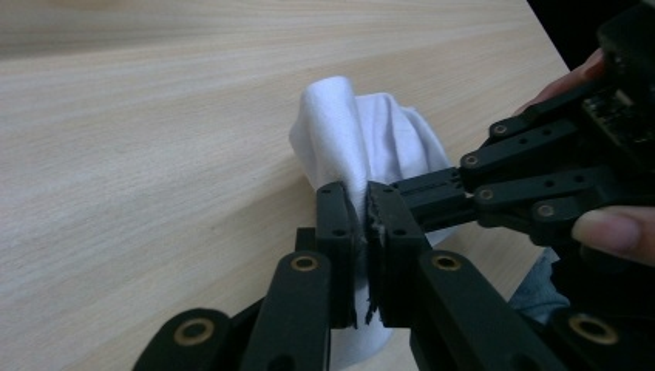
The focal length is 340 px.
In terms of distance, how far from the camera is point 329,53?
0.21 m

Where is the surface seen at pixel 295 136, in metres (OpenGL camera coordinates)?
(-0.012, 0.019, -0.131)

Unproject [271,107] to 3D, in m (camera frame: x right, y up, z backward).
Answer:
(-0.030, 0.041, -0.176)

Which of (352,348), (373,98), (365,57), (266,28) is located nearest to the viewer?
(352,348)

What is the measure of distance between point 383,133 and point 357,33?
10.5cm

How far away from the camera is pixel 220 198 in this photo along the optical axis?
146 millimetres

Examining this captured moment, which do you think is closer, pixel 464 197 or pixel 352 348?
pixel 352 348

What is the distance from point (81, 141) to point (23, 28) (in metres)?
0.05

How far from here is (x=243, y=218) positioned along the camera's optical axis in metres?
0.15

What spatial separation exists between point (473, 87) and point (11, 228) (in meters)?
0.32

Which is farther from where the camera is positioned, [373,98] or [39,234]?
[373,98]

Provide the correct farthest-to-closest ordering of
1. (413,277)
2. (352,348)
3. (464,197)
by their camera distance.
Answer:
(464,197)
(352,348)
(413,277)

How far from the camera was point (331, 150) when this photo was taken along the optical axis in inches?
4.18

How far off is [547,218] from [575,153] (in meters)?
0.04

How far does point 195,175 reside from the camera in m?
0.14

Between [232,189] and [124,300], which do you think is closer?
[124,300]

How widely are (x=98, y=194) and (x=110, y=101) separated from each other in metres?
0.04

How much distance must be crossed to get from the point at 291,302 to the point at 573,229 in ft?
0.38

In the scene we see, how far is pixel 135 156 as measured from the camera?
134 mm

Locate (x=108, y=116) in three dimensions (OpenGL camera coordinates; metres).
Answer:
(-0.088, 0.028, -0.133)

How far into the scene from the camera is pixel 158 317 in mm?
120

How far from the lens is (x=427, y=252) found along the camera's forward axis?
0.240 ft

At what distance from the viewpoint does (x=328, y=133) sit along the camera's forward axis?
106 mm
